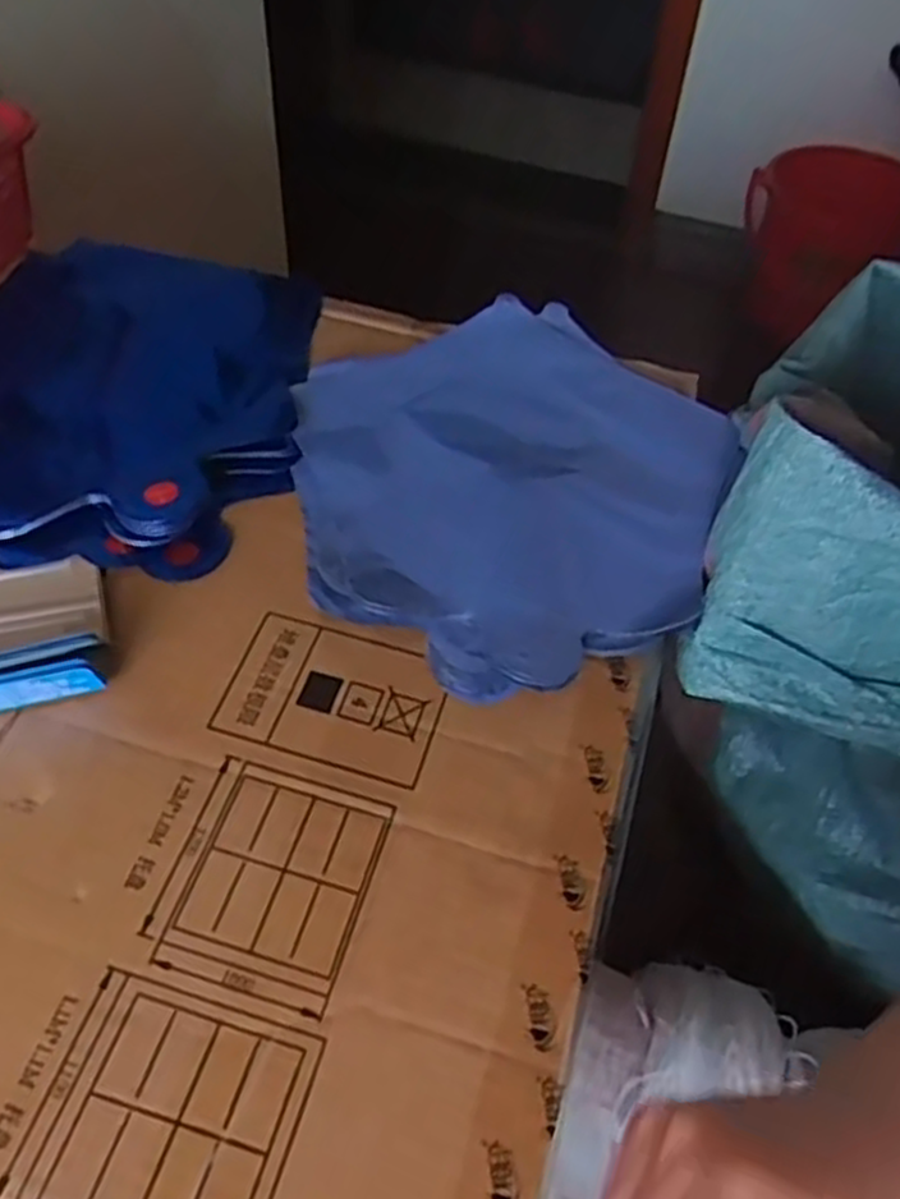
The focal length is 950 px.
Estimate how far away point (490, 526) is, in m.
0.485
